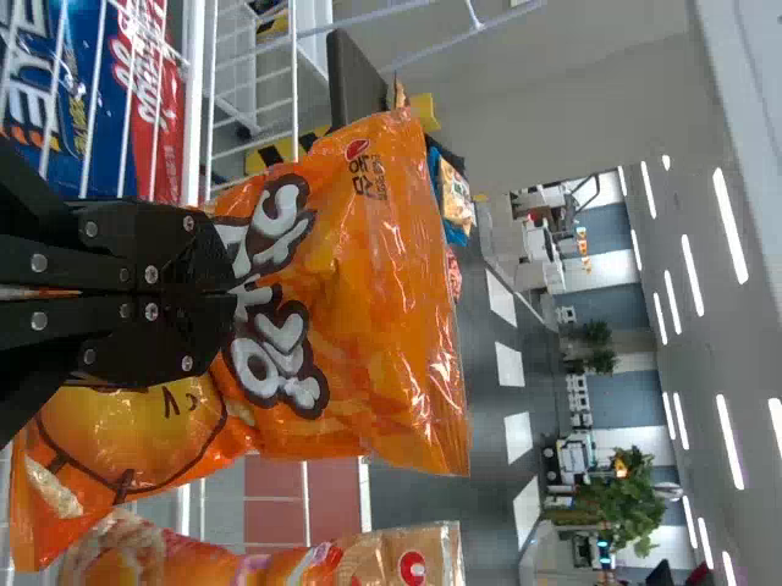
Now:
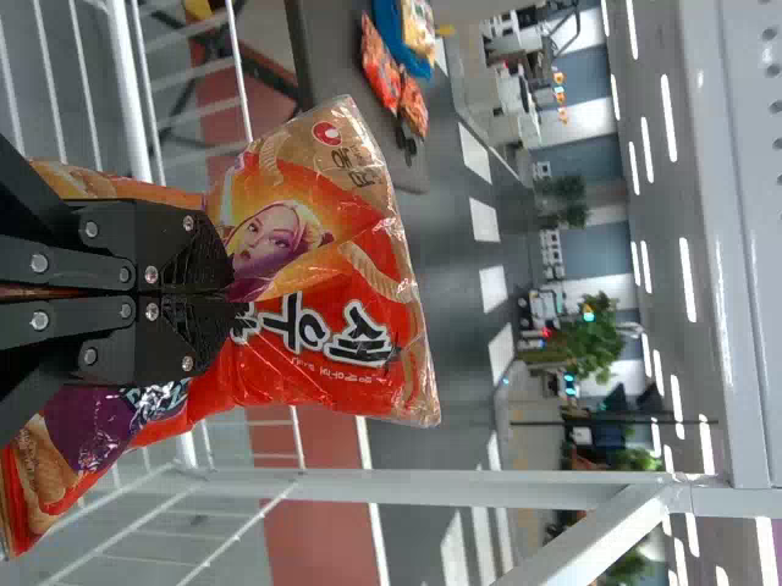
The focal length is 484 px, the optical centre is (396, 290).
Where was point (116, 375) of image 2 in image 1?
on the gripper
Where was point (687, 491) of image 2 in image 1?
out of view
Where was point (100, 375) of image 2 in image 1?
on the gripper
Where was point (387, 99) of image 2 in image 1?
hidden
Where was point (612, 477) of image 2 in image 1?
out of view
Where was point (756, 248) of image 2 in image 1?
out of view
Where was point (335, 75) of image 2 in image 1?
hidden
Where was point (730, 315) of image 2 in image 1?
out of view
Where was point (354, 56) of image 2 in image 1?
hidden
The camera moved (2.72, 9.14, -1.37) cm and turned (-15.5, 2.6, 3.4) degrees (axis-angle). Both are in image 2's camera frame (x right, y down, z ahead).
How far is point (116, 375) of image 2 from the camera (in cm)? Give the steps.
Match in image 1: it moves with the camera, so can't triangulate
Depth: about 11.8 cm
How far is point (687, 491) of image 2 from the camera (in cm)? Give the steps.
Match in image 1: out of view, so can't triangulate
Depth: about 23.3 cm
